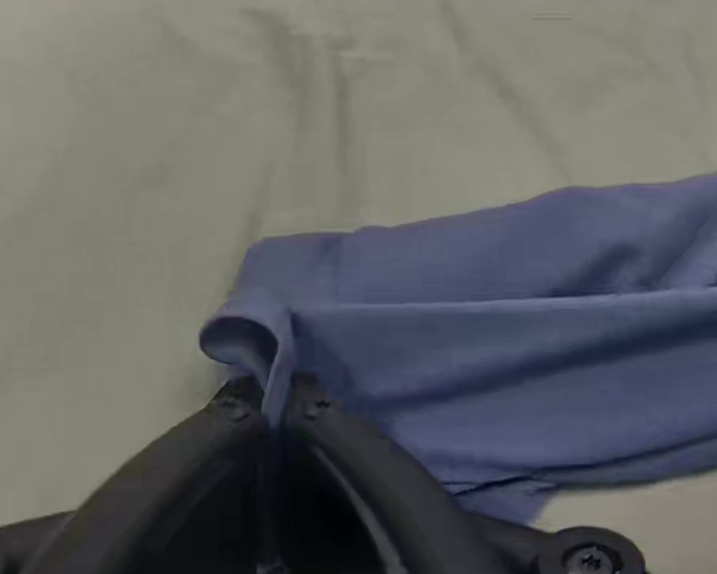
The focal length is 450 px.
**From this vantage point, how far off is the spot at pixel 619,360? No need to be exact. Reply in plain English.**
About 5 inches.

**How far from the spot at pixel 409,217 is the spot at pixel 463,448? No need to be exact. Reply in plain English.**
Close to 3 inches.

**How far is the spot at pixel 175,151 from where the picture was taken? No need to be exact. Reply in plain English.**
8 inches from the camera.

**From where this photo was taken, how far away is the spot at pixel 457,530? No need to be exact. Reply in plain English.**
The camera is 3 inches from the spot at pixel 457,530.

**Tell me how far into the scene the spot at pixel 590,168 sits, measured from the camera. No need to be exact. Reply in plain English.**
Around 7 inches.

